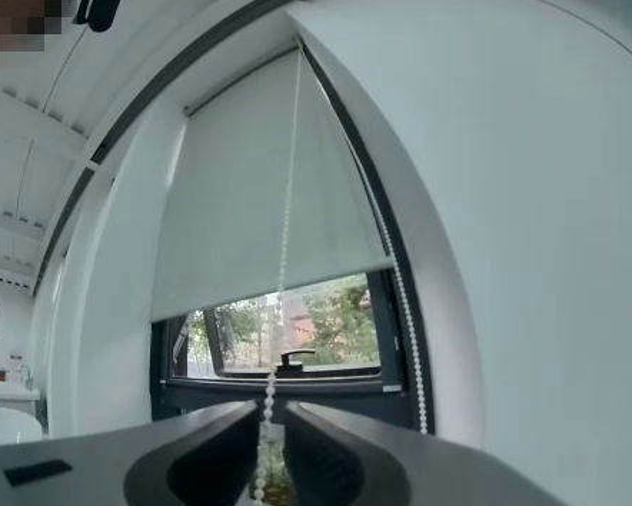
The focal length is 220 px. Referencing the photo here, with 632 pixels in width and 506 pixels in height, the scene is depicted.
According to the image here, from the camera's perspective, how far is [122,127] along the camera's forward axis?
1.191m

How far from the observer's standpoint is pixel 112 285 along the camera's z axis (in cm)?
48.8

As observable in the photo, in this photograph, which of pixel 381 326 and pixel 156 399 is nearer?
pixel 381 326

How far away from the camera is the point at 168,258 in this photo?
0.650 metres

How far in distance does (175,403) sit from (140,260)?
0.515 meters

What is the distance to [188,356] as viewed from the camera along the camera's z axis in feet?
2.119

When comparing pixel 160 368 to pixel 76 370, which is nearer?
pixel 76 370

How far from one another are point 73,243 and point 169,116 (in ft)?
3.511

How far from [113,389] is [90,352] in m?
0.135

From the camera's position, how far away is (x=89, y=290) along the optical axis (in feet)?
1.351

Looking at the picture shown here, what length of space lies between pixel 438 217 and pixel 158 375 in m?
0.817

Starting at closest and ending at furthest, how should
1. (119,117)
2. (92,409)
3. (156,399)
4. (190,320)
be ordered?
(92,409) < (156,399) < (190,320) < (119,117)

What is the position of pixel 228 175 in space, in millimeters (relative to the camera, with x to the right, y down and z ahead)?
(-286, -274, 687)

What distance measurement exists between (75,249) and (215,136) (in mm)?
1246

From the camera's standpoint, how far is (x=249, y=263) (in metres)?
0.515

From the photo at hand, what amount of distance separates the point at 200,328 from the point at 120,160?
156.4 centimetres

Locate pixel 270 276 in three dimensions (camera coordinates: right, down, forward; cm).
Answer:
(-10.1, 5.2, 47.9)

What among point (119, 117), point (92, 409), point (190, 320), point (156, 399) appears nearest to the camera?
point (92, 409)

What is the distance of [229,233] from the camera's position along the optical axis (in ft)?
1.902

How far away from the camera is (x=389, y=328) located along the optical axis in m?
0.379

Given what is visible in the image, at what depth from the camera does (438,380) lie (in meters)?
0.275

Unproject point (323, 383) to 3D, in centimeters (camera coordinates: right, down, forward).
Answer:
(2.4, 26.0, 38.5)
